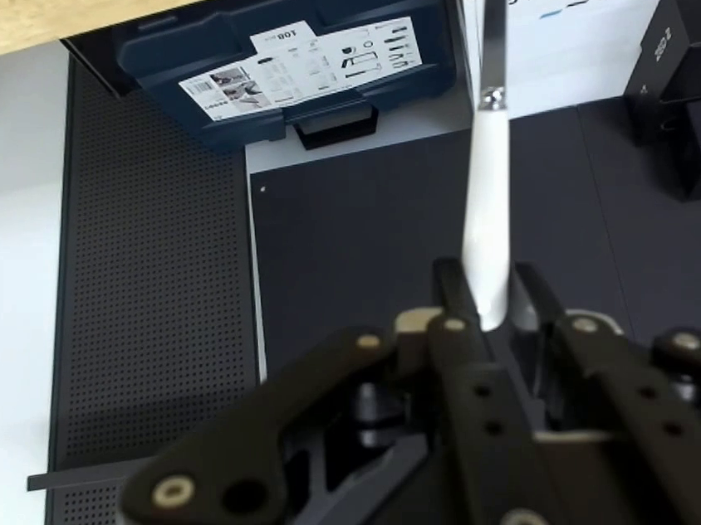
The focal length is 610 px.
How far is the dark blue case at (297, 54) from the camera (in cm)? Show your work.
True size ~ 37.3 cm
Opposite edges: (150, 94), (446, 15)
Size in the image = sqrt((446 - 150)**2 + (94 - 15)**2) = 306 px
Distance = focal length * true size / size in the image = 610 * 37.3 / 306 = 74.4 cm
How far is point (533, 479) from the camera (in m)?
0.076
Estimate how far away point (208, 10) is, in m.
0.651
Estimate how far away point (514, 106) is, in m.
0.775
